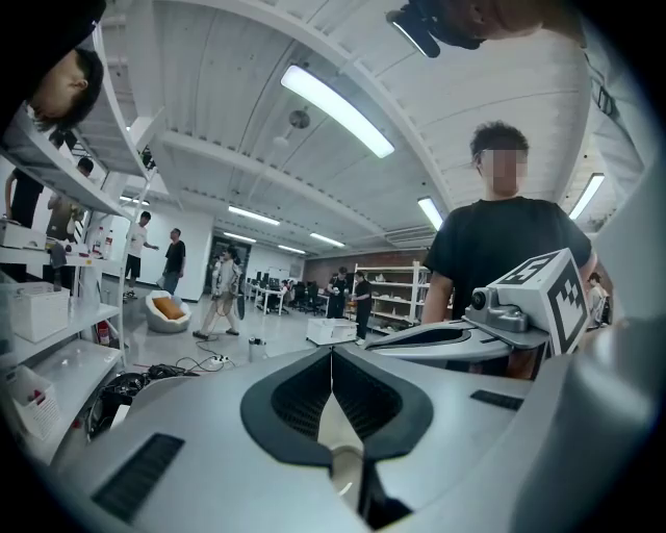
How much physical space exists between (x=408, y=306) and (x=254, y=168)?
4587 mm

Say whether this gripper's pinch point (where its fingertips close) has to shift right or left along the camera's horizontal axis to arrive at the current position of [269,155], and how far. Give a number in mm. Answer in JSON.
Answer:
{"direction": "left", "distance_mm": 965}

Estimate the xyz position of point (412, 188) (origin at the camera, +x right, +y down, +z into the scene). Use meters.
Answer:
(1.413, -1.400, 2.396)

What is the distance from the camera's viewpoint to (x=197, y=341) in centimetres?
180.1

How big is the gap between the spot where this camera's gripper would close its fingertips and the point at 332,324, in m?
3.060

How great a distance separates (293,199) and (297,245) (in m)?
2.475

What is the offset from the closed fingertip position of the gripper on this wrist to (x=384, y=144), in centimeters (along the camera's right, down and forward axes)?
(52.1, -130.6, 117.8)

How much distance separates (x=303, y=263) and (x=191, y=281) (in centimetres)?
384.4

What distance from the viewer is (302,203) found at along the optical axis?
11.301 ft

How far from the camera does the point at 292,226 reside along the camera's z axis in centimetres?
471.9

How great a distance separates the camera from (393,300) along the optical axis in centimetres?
407.0

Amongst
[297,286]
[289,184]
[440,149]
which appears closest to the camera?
[440,149]

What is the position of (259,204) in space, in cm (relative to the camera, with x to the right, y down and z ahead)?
(-184.1, -164.6, 364.2)

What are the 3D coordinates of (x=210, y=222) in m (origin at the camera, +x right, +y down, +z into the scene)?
(-3.772, -1.457, 4.084)

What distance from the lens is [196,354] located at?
1.500 meters

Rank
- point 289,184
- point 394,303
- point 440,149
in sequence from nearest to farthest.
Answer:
point 440,149 < point 289,184 < point 394,303

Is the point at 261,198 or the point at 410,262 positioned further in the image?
the point at 410,262

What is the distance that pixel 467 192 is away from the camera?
2.048 metres

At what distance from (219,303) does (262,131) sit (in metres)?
2.662

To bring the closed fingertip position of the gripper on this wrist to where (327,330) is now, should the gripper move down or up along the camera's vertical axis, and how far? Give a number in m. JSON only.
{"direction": "down", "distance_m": 1.108}

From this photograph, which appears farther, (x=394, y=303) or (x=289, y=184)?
(x=394, y=303)

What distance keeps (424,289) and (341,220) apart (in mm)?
2849

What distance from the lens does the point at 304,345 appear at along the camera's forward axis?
2.689m

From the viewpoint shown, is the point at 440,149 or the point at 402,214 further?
the point at 402,214

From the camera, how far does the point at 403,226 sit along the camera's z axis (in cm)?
384.1

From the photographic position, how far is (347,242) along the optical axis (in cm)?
513.9

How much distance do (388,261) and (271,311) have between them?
4055 mm
